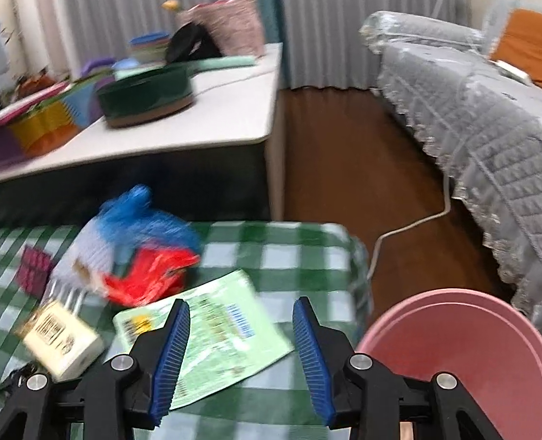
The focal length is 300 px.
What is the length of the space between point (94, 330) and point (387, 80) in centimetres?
152.1

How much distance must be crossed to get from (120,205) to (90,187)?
80 millimetres

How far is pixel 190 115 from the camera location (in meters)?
0.347

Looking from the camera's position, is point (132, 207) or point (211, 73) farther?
point (211, 73)

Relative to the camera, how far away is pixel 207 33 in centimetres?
58.5

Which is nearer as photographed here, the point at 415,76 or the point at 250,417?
the point at 250,417

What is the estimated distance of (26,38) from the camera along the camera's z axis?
3.877ft

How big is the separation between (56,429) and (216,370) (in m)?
0.155

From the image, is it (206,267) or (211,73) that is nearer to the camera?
(206,267)

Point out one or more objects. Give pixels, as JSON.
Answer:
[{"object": "orange cushion", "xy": [540, 49]}]

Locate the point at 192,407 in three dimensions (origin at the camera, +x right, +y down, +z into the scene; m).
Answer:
(-0.052, 0.130, 0.170)

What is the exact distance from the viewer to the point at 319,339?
0.091 metres

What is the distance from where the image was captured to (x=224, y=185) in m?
0.300

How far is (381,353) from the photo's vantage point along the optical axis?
0.876 feet

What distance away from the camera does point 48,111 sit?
304 millimetres

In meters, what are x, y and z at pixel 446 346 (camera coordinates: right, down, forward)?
(0.220, 0.149, 0.294)

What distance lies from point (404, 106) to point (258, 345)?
48.11 inches

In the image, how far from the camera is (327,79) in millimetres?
1928
